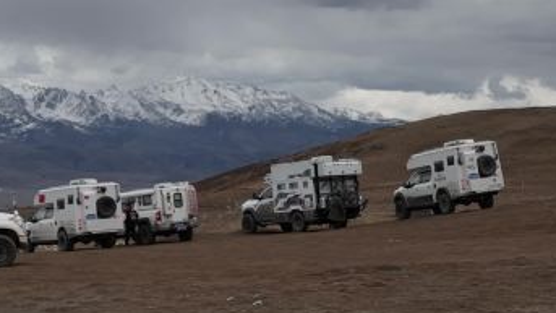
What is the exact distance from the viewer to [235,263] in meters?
31.5

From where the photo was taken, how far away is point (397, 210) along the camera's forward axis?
48.1 meters

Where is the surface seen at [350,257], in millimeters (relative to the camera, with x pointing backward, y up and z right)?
(-30839, -2778, 2023)

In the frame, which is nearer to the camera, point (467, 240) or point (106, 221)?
point (467, 240)

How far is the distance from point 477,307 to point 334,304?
262 centimetres

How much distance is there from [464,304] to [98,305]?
7.09 m

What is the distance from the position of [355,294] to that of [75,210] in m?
24.5

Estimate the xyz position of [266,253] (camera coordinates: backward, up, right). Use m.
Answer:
(-34.66, -3.01, -0.34)

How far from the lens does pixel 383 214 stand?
52996 millimetres

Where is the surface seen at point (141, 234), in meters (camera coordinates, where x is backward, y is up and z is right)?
(-45.71, -3.15, -5.51)

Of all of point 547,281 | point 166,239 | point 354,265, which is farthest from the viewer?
point 166,239

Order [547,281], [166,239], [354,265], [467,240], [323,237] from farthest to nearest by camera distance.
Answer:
[166,239] > [323,237] > [467,240] > [354,265] > [547,281]

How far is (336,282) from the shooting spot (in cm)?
2334

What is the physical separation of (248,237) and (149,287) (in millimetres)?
20662

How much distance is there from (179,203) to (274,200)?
396 cm

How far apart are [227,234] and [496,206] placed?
12.0m

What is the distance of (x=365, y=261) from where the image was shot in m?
28.5

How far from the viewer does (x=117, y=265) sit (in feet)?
109

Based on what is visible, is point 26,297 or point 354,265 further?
point 354,265

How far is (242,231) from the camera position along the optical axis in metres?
49.8

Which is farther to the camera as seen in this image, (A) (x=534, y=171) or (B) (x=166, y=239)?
(A) (x=534, y=171)

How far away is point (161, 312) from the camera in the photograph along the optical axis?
65.6 ft

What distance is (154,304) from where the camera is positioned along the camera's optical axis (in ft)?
69.9
